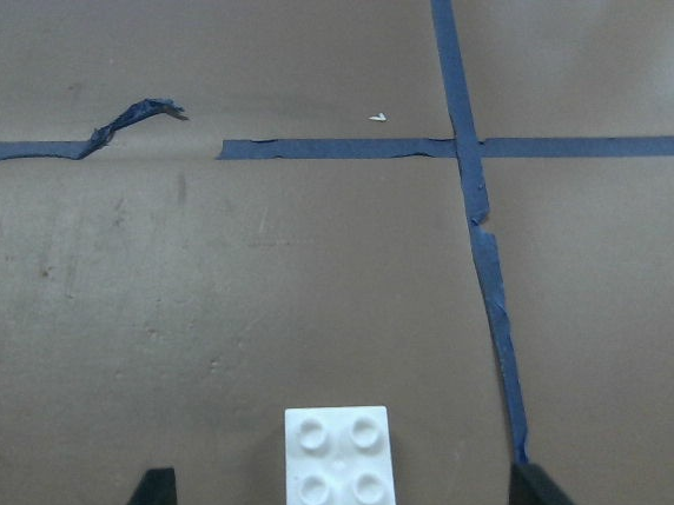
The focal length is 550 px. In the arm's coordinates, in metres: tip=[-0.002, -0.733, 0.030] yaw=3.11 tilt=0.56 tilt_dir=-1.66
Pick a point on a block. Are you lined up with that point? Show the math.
Block: pixel (339, 473)
Where the gripper would land: (339, 479)
Offset right in the picture ~ 0.000 m
Offset up in the picture ~ 0.002 m
Picture right, in the arm's axes = (cos(yaw), sin(yaw)) = (cos(3.11), sin(3.11)) = (-1.000, 0.032)
Picture up, in the arm's axes = (-sin(yaw), cos(yaw)) = (-0.032, -1.000)
Move = offset right * picture right + offset up * picture up = 0.000 * (-1.000, 0.032) + 0.002 * (-0.032, -1.000) = (0.000, -0.002) m
Goal = tip + move = (-0.002, -0.733) + (0.000, -0.002) = (-0.002, -0.735) m
Length of the move = sqrt(0.000**2 + (-0.002)**2) = 0.002 m
Lined up (within 0.02 m)? 0.002 < 0.02, so yes
